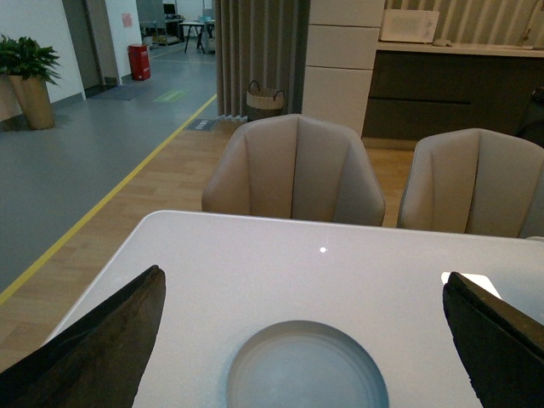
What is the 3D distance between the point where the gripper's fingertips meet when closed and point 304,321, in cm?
43.7

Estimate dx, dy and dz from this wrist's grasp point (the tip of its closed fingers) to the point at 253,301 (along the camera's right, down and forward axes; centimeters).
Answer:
(-4.0, 13.7, 47.9)

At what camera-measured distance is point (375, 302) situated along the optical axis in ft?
1.904

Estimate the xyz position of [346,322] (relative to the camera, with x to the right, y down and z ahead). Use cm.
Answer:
(11.8, 18.0, 53.7)

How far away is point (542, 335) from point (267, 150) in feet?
2.750

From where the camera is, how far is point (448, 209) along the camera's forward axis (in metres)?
0.894

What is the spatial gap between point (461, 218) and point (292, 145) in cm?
49.6

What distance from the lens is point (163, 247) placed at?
2.356 ft

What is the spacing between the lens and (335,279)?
2.091ft

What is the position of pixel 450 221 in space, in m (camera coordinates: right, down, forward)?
(0.480, 0.033, 0.904)

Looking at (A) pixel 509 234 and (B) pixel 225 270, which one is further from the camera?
(A) pixel 509 234

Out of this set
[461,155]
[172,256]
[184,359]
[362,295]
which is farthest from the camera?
[461,155]

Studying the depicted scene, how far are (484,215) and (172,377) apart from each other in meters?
0.861

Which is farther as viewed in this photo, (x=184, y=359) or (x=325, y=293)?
(x=325, y=293)

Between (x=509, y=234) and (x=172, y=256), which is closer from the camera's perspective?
(x=172, y=256)

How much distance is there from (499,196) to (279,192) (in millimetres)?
579

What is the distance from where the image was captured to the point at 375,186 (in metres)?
0.846

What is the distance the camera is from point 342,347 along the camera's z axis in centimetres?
48.3

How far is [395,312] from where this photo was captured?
0.559 m

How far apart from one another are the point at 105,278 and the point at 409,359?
0.530m

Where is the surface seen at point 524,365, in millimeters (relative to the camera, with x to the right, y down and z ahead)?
(53, 33, 71)

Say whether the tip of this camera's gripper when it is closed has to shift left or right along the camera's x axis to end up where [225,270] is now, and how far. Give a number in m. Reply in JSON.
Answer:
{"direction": "left", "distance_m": 0.098}

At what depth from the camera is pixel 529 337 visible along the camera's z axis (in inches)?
2.83

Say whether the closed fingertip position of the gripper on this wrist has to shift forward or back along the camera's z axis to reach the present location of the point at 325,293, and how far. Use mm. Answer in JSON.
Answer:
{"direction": "forward", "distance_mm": 498}

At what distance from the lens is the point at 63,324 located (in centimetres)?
52.4

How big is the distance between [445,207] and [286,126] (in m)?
0.471

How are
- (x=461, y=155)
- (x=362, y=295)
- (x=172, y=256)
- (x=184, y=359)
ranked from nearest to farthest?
(x=184, y=359)
(x=362, y=295)
(x=172, y=256)
(x=461, y=155)
